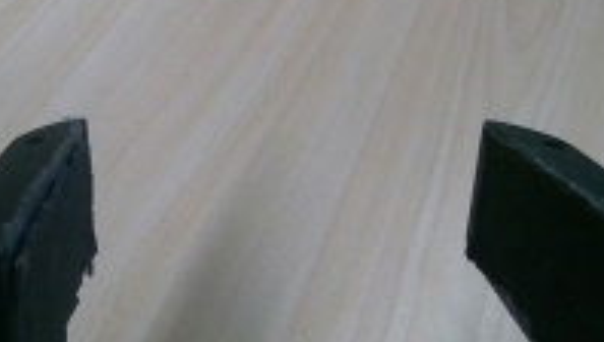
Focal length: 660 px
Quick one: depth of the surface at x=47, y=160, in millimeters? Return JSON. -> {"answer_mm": 85}
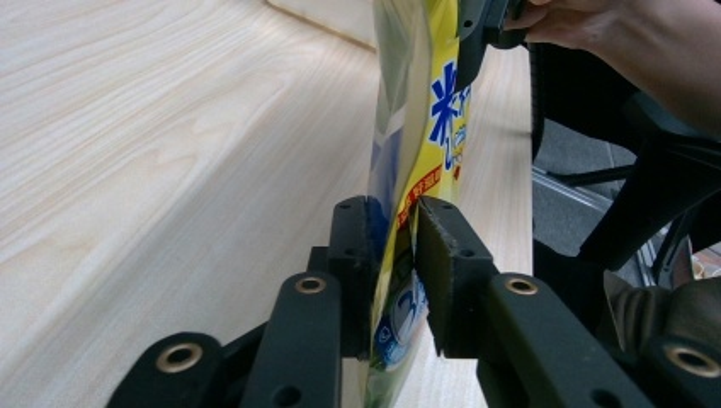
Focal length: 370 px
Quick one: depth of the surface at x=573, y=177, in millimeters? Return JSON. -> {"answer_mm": 1482}
